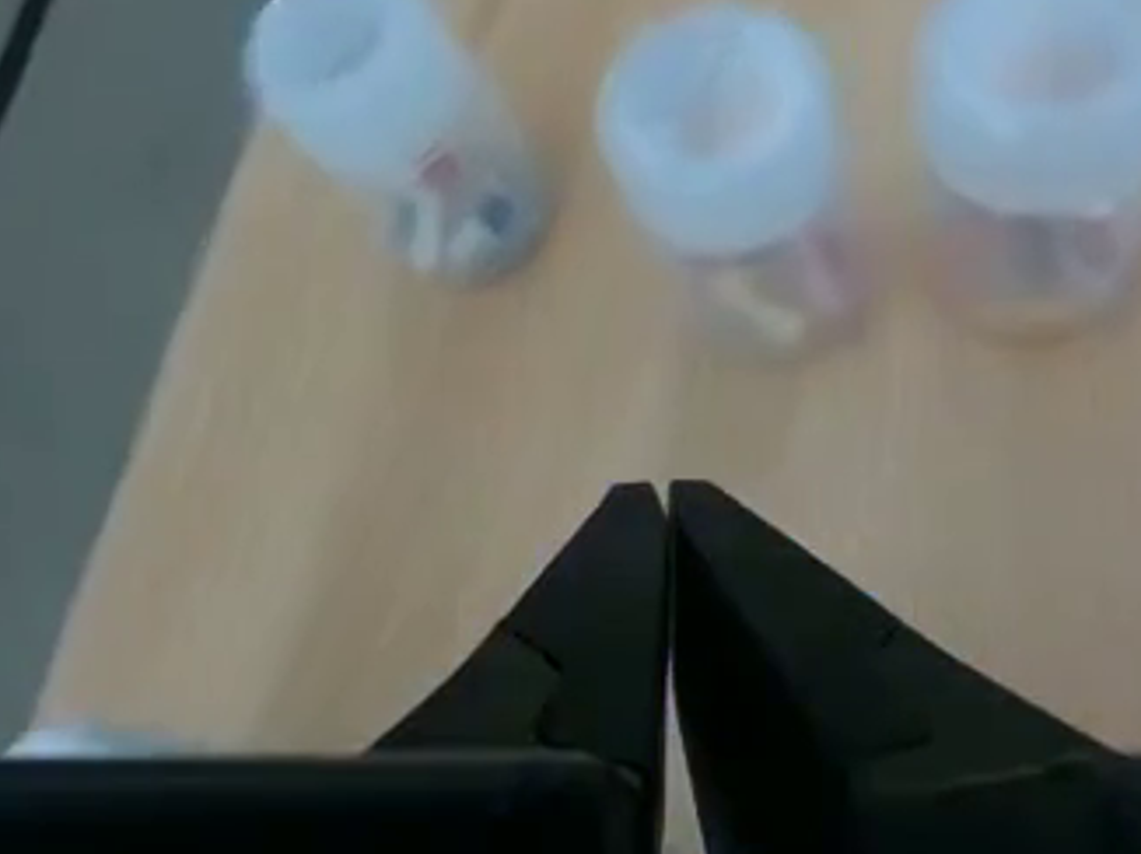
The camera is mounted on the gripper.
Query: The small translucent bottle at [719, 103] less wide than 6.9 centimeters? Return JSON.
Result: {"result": true}
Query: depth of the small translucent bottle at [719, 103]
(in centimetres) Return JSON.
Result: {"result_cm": 15.2}
